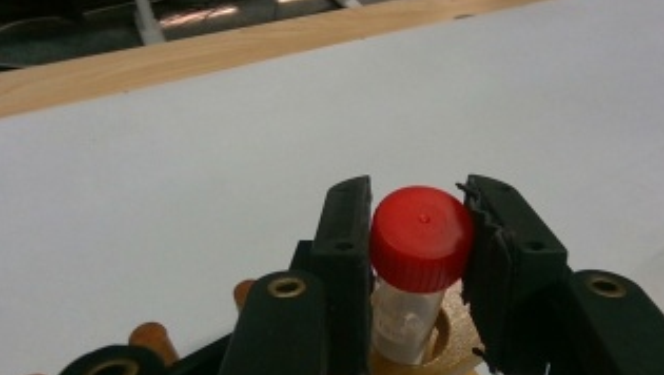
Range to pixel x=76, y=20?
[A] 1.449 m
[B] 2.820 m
[A]
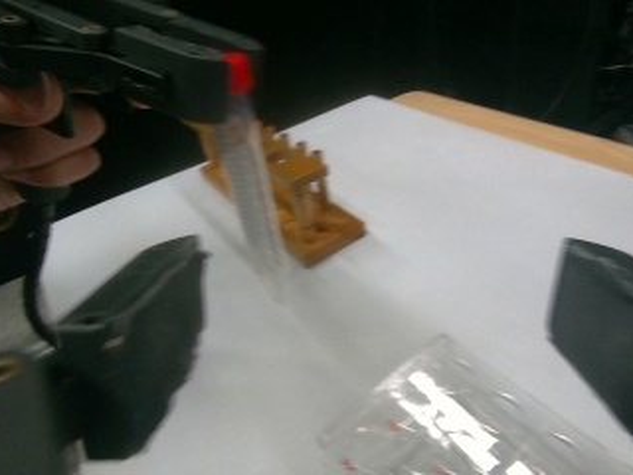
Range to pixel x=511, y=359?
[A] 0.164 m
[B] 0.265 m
[B]
